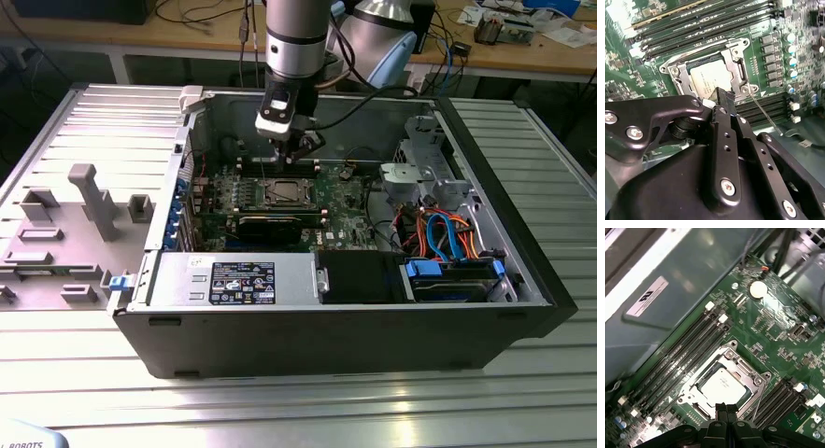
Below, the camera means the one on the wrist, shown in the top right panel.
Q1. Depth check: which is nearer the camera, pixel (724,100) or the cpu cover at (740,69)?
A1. Pixel (724,100).

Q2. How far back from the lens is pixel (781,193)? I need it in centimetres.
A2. About 7.3 cm.

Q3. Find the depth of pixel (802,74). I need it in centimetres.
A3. Approximately 21.5 cm.

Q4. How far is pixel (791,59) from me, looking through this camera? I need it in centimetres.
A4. It's roughly 19.7 cm from the lens.

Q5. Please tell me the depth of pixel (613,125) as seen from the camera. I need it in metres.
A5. Maybe 0.066 m.

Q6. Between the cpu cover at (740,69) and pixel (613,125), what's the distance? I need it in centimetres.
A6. ~15.9 cm

